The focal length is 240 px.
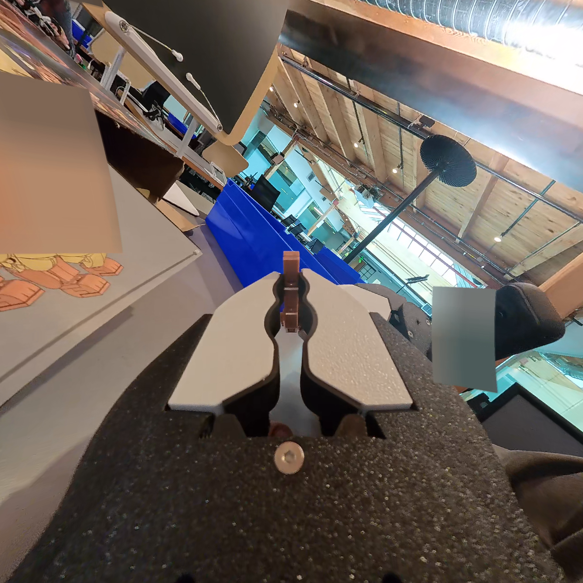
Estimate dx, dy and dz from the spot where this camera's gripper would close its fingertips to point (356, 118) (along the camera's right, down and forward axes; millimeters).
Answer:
(1299, -3415, 4709)

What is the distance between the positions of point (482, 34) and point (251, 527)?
258.9cm

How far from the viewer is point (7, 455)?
9.2 cm

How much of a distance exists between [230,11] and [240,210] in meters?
0.352

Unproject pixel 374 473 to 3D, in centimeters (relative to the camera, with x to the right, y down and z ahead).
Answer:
(1.6, 3.5, 4.7)

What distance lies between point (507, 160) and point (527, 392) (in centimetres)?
377.2

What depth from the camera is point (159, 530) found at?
0.041m

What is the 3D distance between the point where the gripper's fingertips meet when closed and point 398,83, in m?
3.198

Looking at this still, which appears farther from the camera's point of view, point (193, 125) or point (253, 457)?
point (193, 125)

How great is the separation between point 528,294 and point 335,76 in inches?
210.41

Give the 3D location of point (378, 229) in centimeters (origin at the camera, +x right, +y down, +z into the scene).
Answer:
(63.5, -44.9, 177.8)

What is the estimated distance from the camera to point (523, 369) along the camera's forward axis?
4.436m

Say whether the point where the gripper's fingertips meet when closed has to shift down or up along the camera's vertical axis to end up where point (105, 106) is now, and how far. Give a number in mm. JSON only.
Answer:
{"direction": "up", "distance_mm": 196}

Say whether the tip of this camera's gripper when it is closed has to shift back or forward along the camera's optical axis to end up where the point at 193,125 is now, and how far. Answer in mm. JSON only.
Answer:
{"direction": "forward", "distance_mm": 361}

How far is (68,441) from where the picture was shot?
0.108 meters

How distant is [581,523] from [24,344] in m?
0.438

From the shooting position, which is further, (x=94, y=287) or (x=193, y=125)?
(x=193, y=125)

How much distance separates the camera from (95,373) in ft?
0.449

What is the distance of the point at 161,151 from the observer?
1.231 feet

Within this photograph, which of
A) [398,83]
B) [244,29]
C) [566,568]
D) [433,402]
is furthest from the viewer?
[398,83]

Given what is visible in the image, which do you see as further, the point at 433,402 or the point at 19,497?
the point at 19,497

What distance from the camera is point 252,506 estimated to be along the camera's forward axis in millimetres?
43

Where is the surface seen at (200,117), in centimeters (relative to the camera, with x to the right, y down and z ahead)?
(-17.9, -34.1, 48.0)

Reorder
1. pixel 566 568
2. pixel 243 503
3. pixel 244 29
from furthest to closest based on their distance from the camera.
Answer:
pixel 244 29 → pixel 566 568 → pixel 243 503

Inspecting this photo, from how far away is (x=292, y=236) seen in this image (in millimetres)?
631

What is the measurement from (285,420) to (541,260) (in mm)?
5468

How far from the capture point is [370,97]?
404.4cm
